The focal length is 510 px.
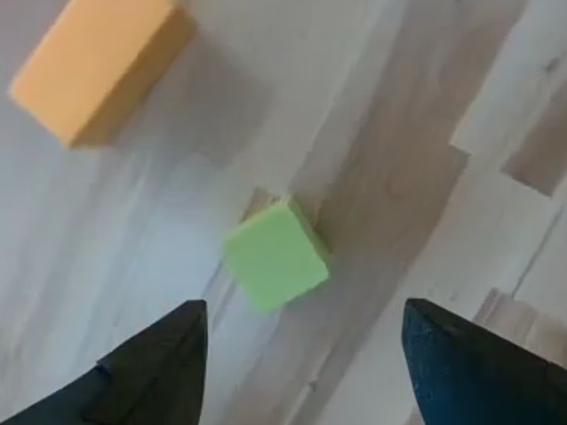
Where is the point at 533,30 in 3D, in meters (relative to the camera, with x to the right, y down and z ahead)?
(0.089, -0.065, 0.185)

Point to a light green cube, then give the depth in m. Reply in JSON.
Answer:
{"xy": [275, 257], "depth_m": 0.170}

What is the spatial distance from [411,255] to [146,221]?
10.7cm

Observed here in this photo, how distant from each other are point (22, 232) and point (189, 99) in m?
0.091

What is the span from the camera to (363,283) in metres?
0.203

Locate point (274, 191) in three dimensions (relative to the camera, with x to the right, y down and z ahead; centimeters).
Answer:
(-0.4, -0.8, 20.0)

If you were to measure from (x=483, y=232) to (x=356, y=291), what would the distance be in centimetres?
5.4

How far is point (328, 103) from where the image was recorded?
0.194 m

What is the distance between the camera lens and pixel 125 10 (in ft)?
0.542

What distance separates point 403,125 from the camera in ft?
0.633

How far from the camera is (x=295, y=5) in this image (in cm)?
18.9

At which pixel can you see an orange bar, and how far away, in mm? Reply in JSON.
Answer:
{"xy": [100, 47], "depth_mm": 167}

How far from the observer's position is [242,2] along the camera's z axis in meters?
0.190

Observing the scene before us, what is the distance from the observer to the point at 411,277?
0.662ft

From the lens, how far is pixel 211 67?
0.194 metres

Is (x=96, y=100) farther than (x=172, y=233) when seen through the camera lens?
No

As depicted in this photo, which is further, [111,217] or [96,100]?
[111,217]

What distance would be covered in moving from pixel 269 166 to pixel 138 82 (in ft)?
0.188
